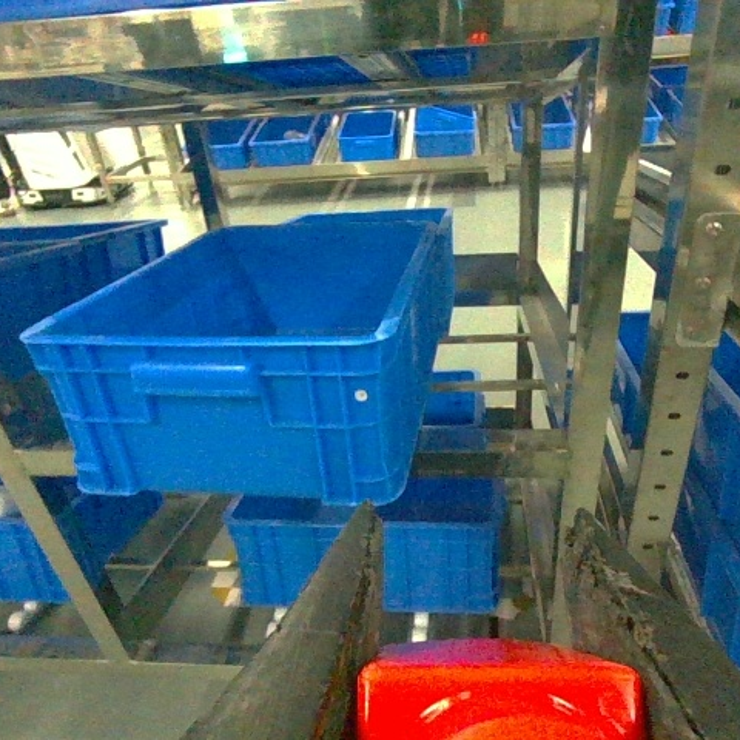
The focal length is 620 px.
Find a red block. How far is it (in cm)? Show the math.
Location: (498, 694)
Edges: (356, 689), (642, 689)
Size in pixels = 642 - 356 = 286 px
Real size: about 3.4 cm
Depth = focal length * real size / size in pixels = 620 * 3.4 / 286 = 7.4 cm
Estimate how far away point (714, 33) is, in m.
0.451
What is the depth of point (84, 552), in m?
0.839
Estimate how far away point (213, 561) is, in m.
1.220
